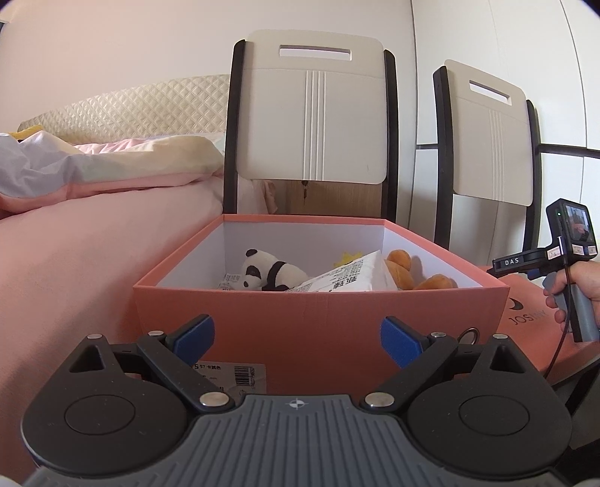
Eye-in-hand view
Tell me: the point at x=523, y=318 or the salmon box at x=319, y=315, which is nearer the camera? salmon box at x=319, y=315
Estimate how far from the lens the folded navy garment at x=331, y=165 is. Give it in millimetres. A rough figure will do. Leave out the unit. no folded navy garment in view
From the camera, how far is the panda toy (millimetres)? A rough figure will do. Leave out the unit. 403
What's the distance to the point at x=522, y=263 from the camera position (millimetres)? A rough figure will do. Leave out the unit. 290
